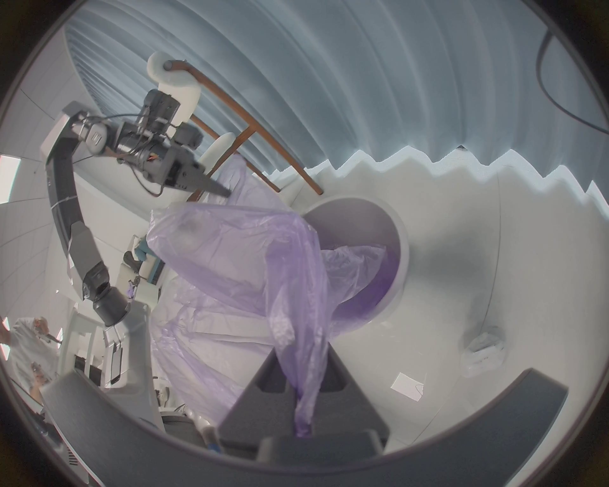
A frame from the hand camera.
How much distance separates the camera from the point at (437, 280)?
approximately 305 millimeters
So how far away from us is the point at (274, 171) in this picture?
approximately 1067 millimeters
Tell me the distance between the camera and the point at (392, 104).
approximately 369 millimeters
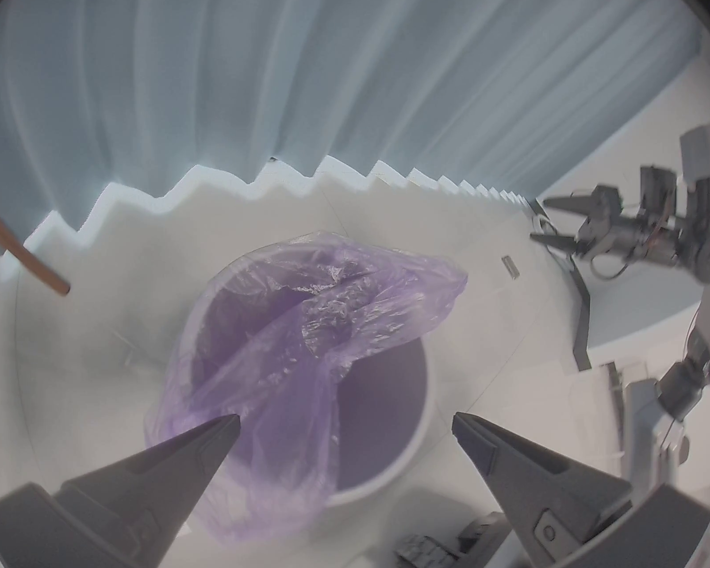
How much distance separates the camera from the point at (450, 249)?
approximately 756 millimeters
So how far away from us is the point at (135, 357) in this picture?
approximately 265 millimeters
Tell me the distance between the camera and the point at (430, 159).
approximately 807 millimeters
